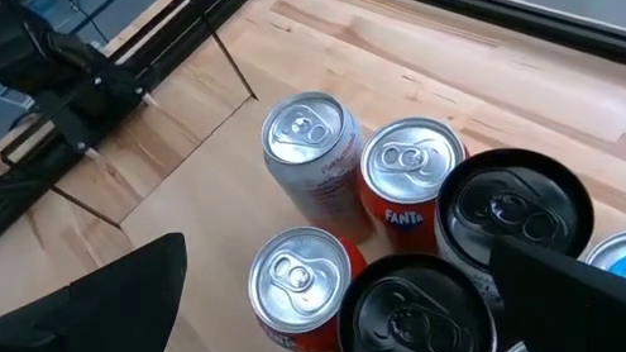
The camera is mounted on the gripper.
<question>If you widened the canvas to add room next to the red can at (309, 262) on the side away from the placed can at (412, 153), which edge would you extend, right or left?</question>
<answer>Left.</answer>
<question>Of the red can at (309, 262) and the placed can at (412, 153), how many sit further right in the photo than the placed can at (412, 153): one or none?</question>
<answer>None.</answer>
